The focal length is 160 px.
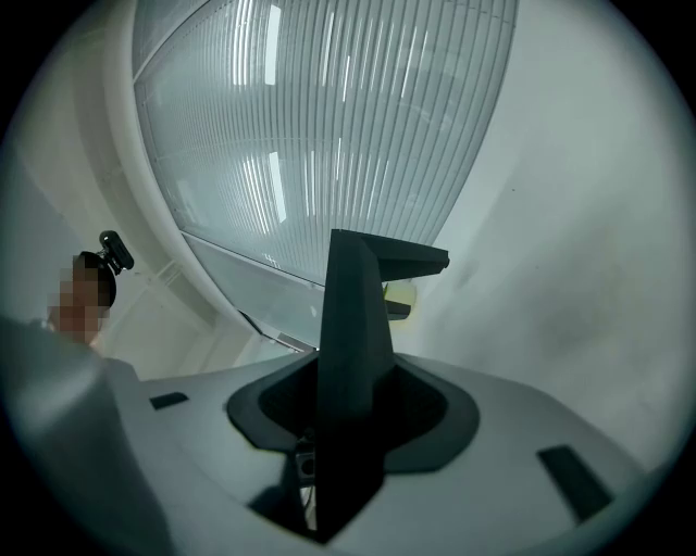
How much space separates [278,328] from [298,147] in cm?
148.6

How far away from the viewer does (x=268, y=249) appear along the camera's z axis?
0.678 meters

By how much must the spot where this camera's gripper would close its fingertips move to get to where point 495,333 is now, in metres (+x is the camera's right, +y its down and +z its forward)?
(0.143, 0.005, 0.015)

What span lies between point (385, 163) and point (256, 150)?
380 millimetres

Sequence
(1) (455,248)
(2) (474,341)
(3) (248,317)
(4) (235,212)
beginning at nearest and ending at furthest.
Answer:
1. (2) (474,341)
2. (1) (455,248)
3. (4) (235,212)
4. (3) (248,317)

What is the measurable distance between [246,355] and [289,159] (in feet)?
8.529

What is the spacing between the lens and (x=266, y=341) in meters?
2.145

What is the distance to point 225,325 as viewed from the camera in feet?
7.506

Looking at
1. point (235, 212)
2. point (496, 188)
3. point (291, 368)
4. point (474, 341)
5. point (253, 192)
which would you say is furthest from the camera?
point (235, 212)

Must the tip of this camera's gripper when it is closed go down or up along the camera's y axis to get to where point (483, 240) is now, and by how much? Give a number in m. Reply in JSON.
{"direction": "up", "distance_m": 0.097}

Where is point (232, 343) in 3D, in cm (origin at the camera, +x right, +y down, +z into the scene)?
(-192.7, 114.8, 221.1)

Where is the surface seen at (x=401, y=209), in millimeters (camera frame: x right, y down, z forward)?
(130, -165, 400)

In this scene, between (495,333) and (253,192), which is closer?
(495,333)

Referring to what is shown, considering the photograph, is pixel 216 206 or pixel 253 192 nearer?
pixel 253 192

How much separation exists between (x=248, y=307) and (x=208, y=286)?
2.007ft

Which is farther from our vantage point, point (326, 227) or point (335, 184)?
point (326, 227)

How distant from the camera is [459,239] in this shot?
0.262 metres

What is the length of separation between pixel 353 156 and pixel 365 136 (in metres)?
0.056

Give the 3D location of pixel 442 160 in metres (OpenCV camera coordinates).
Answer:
(0.195, -0.244, 0.290)

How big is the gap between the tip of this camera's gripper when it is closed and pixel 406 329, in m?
0.334

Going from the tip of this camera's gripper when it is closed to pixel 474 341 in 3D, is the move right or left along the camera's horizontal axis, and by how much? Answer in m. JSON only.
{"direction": "right", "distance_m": 0.141}

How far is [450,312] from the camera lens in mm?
224

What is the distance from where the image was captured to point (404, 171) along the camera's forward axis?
1.098 ft

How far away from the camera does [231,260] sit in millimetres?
859

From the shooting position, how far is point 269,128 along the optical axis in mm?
330

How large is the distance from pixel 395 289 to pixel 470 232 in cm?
21.3

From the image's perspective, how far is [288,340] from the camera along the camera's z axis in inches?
84.32
